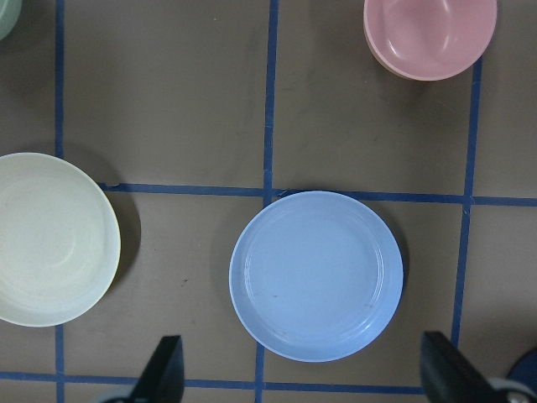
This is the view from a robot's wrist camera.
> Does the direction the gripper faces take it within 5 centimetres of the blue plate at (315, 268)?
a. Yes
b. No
b
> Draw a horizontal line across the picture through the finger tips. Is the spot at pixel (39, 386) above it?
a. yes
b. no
b
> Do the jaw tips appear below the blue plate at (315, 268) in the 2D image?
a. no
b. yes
b
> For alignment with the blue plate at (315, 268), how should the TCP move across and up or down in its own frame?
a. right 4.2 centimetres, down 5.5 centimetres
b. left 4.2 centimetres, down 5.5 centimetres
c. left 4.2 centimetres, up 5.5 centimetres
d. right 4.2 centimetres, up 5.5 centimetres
a
